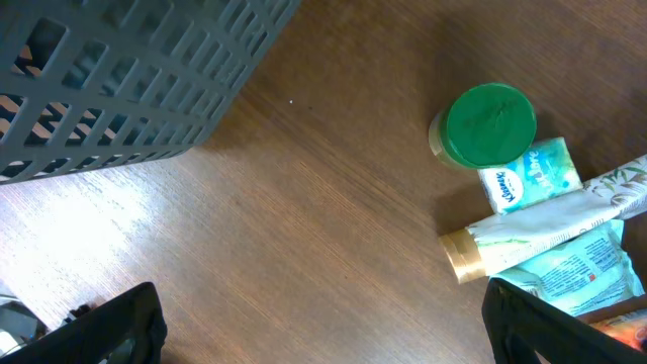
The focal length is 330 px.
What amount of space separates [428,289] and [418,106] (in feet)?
0.63

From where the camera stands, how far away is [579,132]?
0.32 meters

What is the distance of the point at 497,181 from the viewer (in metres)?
0.30

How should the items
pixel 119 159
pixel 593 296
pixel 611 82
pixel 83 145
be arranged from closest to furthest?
pixel 83 145
pixel 119 159
pixel 593 296
pixel 611 82

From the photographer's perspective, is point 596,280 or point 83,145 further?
point 596,280

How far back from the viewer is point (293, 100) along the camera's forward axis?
0.36m

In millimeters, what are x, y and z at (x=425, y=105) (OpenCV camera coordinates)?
(103, -80, 340)

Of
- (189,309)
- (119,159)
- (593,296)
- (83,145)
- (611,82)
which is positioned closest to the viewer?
(83,145)

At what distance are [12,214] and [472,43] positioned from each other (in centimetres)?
58.7

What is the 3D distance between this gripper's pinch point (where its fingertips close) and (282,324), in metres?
0.31

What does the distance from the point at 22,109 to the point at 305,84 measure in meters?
0.25

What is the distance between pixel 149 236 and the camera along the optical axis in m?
0.39

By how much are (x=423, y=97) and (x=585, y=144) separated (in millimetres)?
164

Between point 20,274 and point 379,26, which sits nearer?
point 379,26

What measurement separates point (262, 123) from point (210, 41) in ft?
0.46

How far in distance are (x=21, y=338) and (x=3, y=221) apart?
0.15m

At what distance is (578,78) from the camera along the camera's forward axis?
31.8 cm

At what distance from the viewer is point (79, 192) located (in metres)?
0.40

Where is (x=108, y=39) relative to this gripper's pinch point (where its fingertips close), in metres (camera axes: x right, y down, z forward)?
(-0.102, -0.102, 0.059)

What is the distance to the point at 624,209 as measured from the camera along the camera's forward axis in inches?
10.84

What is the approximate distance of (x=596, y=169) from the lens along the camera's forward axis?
318 mm

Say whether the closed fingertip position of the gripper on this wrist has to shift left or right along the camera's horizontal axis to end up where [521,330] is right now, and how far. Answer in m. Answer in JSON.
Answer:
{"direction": "right", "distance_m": 0.048}

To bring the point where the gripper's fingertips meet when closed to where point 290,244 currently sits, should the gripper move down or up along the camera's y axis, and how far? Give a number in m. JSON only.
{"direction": "down", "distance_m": 0.034}

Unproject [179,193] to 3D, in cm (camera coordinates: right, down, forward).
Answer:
(-17.1, 1.3, 38.3)

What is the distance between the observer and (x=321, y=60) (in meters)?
0.35

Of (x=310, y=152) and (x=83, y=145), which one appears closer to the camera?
(x=83, y=145)

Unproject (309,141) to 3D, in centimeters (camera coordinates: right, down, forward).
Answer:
(-1.7, -4.6, 35.9)
